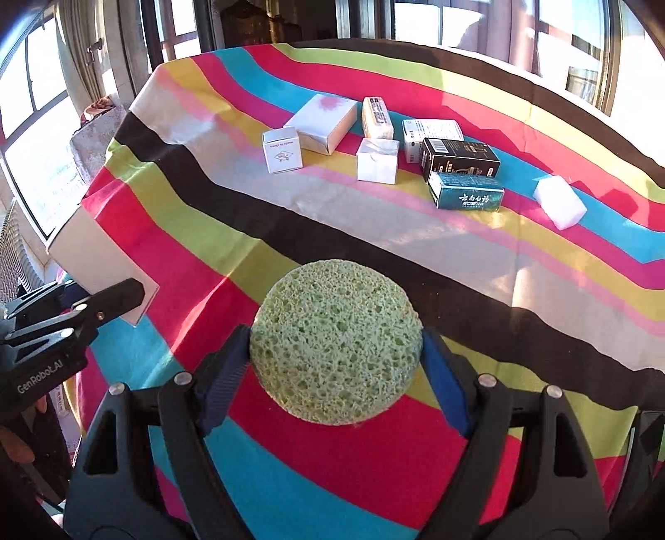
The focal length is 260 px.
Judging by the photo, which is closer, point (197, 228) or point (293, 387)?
point (293, 387)

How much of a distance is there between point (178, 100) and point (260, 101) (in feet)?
0.44

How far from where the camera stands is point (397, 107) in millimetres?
318

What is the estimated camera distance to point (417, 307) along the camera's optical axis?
0.15m

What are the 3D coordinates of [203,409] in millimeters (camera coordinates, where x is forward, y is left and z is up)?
(61, 41, -46)

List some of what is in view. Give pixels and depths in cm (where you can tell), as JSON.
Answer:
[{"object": "striped cloth", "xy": [416, 233], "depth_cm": 20.0}, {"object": "round green sponge", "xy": [336, 341], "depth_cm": 10.4}, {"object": "white box", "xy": [93, 258]}]

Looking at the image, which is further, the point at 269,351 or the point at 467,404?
the point at 269,351

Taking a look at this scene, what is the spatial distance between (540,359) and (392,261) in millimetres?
130

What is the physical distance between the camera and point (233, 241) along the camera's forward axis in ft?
0.67

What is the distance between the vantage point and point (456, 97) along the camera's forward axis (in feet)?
0.93

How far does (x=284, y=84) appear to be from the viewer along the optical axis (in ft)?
1.18

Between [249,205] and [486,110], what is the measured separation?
0.34 m

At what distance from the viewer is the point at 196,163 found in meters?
0.26

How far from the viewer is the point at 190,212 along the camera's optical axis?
0.787 ft

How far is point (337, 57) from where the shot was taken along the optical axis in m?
0.34

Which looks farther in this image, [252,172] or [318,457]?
[252,172]

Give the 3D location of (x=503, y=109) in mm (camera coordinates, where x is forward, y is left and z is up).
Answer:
(258, -237, 213)

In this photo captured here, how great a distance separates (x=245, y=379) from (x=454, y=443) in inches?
4.74
